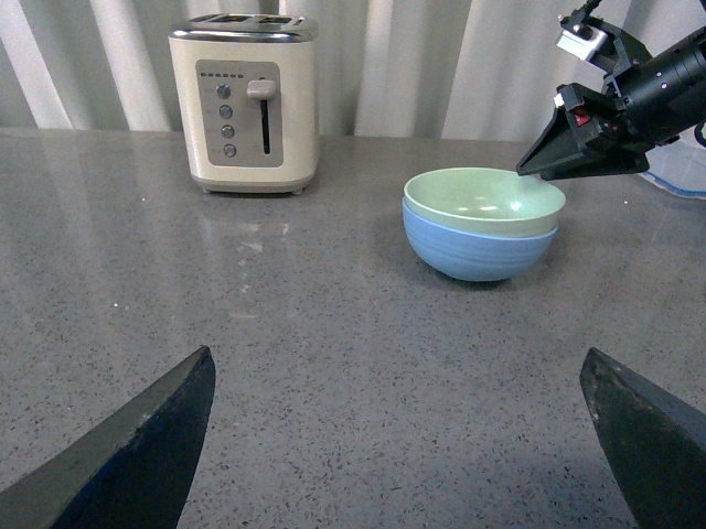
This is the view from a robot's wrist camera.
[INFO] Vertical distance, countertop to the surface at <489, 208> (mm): 39
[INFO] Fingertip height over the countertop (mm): 144
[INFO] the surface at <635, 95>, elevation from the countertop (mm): 159
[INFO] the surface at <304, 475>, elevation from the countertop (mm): 0
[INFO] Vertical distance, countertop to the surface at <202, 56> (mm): 158
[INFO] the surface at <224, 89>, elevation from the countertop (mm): 127
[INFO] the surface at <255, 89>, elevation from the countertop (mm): 131
